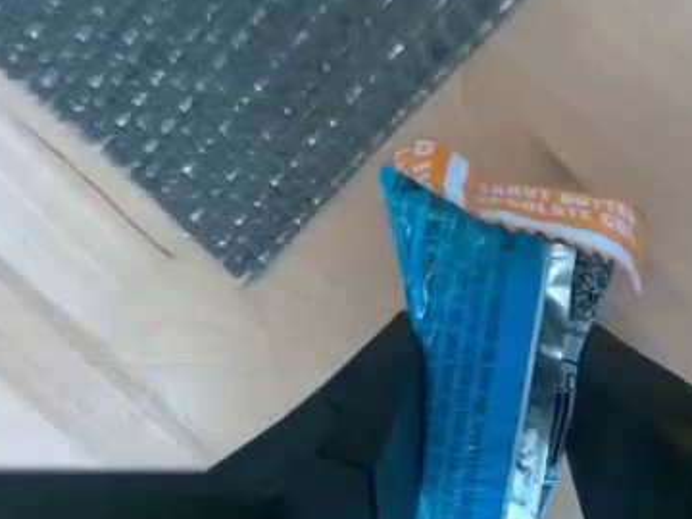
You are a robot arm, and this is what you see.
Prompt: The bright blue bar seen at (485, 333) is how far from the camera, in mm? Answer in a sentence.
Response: The bright blue bar seen at (485, 333) sits 86 mm from the camera.

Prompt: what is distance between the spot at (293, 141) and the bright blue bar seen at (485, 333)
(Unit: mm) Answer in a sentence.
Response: In the real scene, the spot at (293, 141) and the bright blue bar seen at (485, 333) are separated by 50 mm, point to point.

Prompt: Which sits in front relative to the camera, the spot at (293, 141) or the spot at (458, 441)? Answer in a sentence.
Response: Of the spot at (293, 141) and the spot at (458, 441), the one in front from the camera's view is the spot at (458, 441).

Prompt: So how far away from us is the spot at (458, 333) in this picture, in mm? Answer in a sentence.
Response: In this image, the depth of the spot at (458, 333) is roughly 88 mm.

